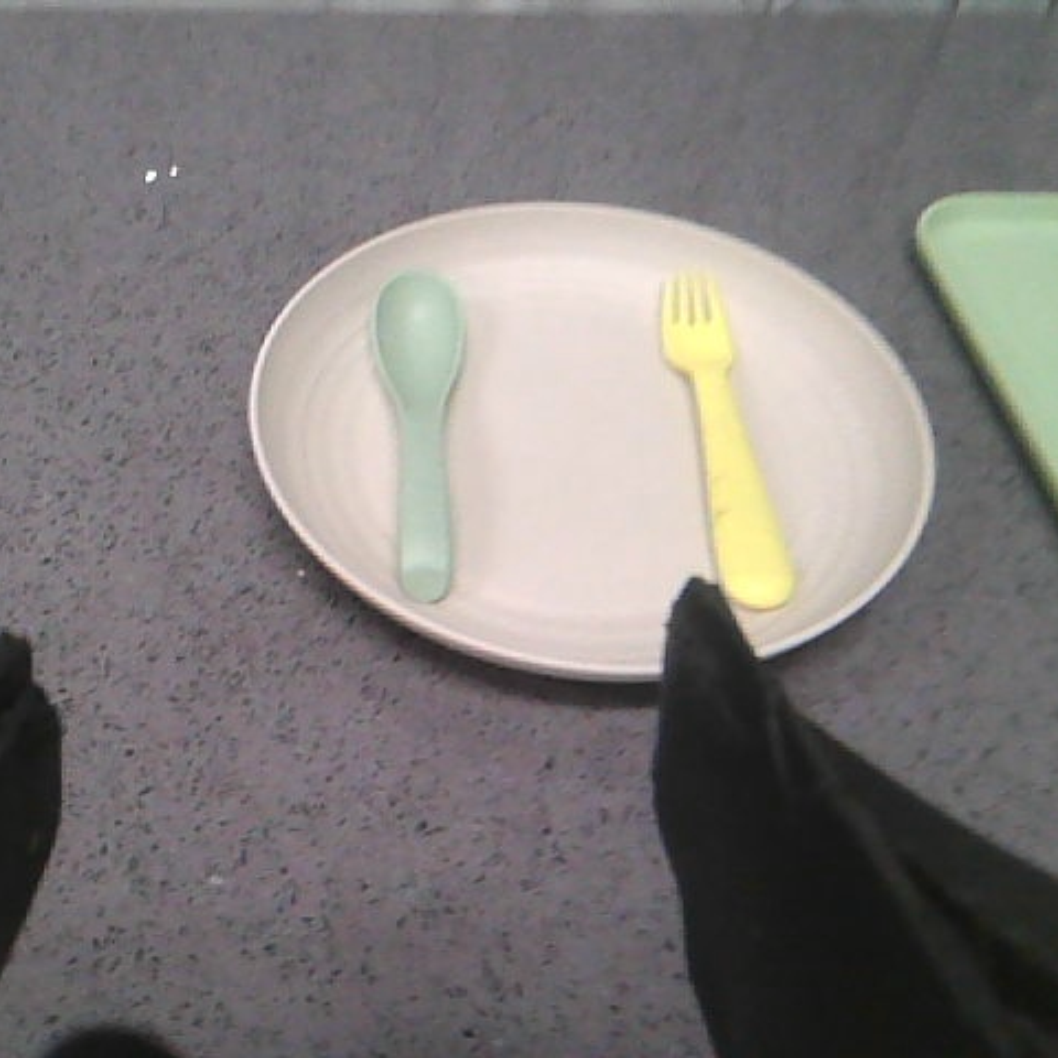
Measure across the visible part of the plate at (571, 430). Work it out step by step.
Physical size ≈ 22.1 cm
Edges: (252, 390), (930, 494)
Size in the image = sqrt((930 - 252)^2 + (494 - 390)^2) = 686 px
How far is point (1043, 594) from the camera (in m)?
0.350
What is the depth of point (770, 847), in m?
0.090
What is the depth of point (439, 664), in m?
0.333
